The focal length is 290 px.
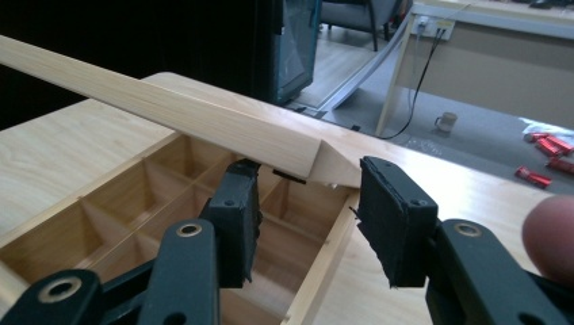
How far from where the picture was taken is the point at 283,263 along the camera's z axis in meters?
0.28

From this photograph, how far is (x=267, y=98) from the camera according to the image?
1.70 m

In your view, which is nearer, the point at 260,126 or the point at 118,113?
the point at 260,126

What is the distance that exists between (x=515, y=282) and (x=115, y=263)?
10.84 inches

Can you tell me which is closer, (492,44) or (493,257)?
(493,257)

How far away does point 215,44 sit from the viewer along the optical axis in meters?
1.41

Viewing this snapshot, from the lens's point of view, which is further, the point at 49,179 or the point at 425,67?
the point at 425,67

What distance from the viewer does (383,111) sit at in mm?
1710

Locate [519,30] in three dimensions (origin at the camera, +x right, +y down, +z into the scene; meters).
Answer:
(0.988, -0.563, 1.235)

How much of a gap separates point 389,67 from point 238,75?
6.030ft

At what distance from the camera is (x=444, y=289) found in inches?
2.72

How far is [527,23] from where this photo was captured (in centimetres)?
119.9

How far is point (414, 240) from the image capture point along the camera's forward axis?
0.247 feet

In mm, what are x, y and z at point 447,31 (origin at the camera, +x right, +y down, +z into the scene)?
(746, -607, 1346)

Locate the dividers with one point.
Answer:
(127, 224)

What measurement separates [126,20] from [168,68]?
0.32m

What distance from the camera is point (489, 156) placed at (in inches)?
67.31

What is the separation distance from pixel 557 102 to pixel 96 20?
1930mm
